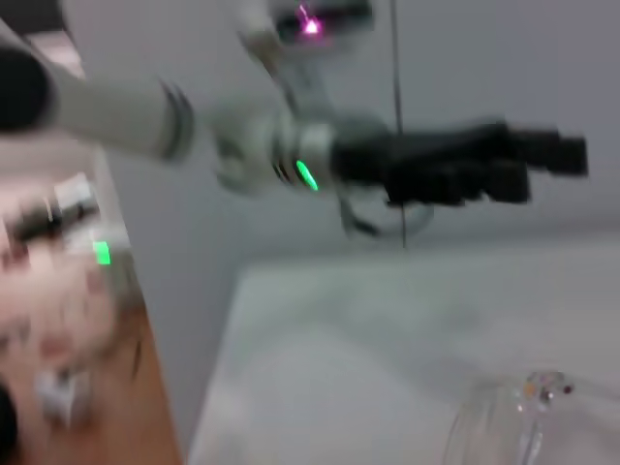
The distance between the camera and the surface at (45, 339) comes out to 2.19 metres.
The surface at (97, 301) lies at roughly 2.40 metres from the camera.
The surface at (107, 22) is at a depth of 0.64 metres.
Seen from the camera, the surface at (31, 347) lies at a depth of 2.15 metres.
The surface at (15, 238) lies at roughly 3.03 metres from the camera.
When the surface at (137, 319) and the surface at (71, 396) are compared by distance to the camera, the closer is the surface at (71, 396).
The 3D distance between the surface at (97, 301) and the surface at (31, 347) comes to 0.32 metres.
